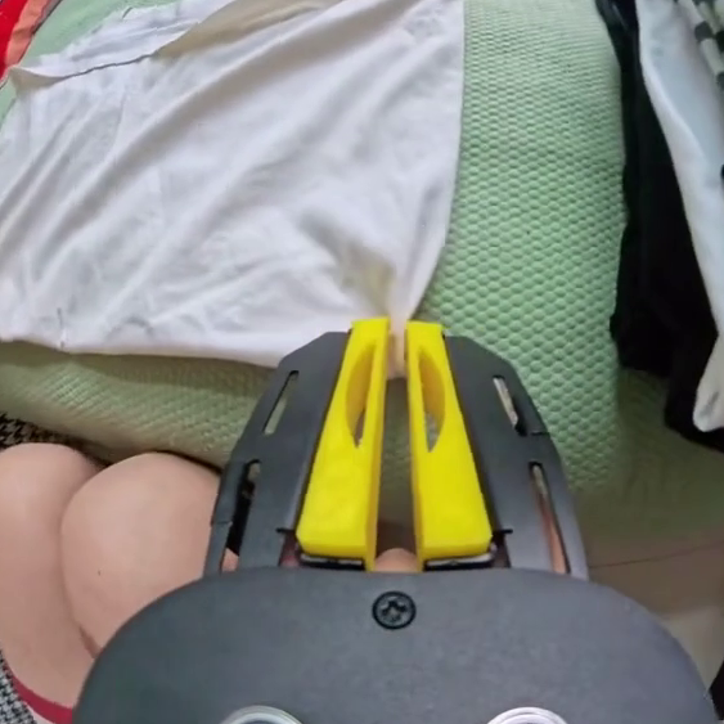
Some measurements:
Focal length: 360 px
Query: How far into the scene is the point at [439, 280], counting from the camera? Reply in plain English.
Result: About 194 millimetres.
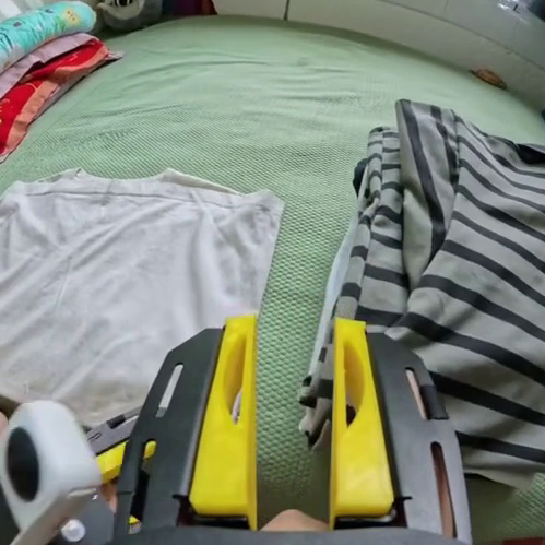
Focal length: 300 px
Query: How far into the scene is the point at [275, 307], counting from the camera? Reply in plain English.
Result: About 369 millimetres.
